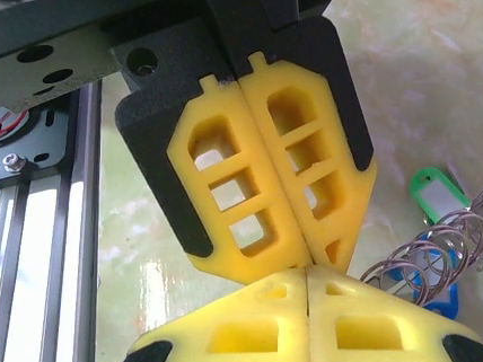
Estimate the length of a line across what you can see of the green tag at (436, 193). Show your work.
Physical span ≈ 2.3 cm
Edge pixels: (420, 204), (453, 183)
Apparent span = sqrt((453 - 420)^2 + (204 - 183)^2) = 39 px
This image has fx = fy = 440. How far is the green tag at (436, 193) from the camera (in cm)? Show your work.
Distance from the camera = focal length * physical span / apparent span = 440 * 2.3 / 39 = 25.9 cm
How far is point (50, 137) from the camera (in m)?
0.312
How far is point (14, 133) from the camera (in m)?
0.317
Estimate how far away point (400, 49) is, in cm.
33.7
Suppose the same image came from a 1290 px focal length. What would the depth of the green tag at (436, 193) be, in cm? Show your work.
Distance from the camera = focal length * physical span / apparent span = 1290 * 2.3 / 39 = 76.1 cm
